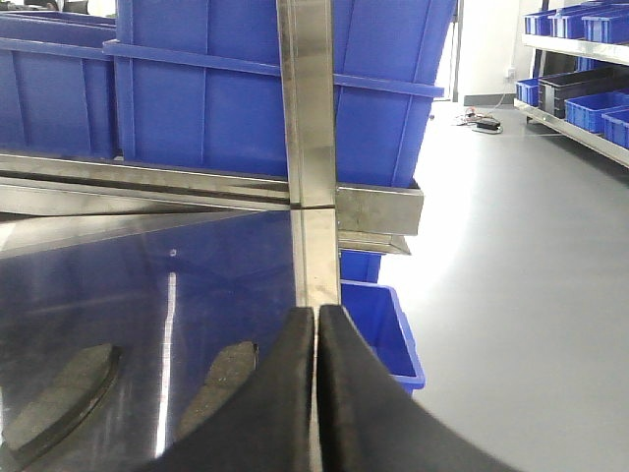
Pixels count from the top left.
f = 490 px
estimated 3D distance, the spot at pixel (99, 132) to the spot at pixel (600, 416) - 1502 millimeters
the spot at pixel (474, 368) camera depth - 1618 millimeters
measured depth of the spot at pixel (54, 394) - 320 millimeters
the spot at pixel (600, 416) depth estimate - 1408 millimeters
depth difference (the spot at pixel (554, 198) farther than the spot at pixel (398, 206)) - 2235 millimeters
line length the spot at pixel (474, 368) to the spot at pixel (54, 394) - 1523 millimeters
